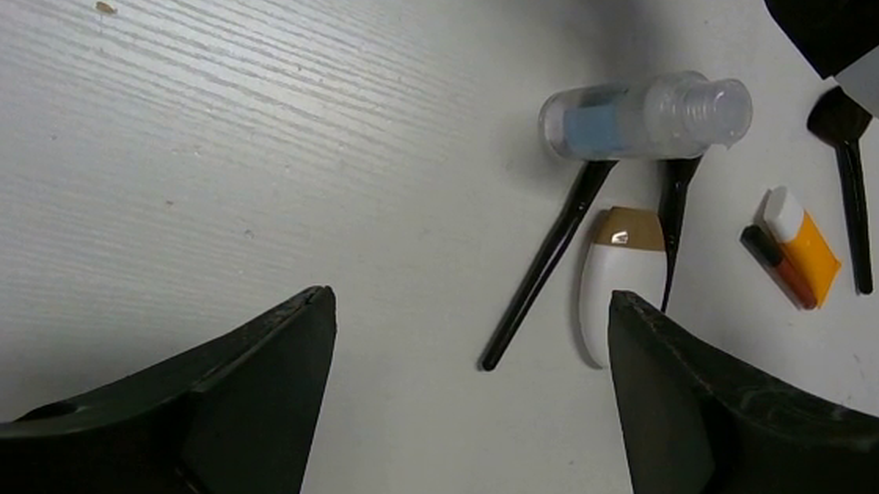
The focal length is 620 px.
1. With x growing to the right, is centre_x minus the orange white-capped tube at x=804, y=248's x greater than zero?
no
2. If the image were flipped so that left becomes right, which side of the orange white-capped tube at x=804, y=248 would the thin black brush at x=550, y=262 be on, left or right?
right
